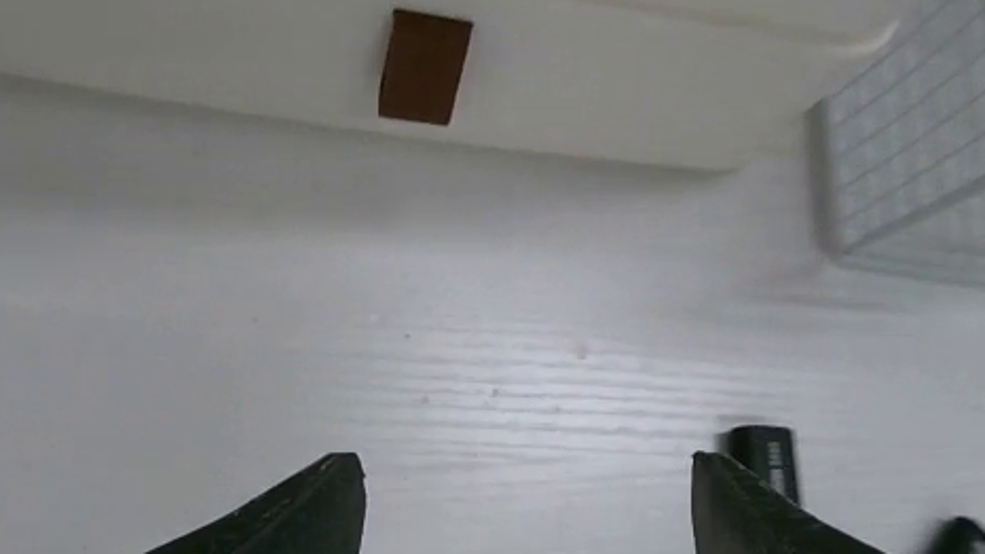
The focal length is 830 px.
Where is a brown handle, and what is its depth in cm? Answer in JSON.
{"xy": [428, 45], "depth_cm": 21.2}
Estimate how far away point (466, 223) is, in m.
0.271
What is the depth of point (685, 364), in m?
0.286
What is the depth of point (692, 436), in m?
0.281
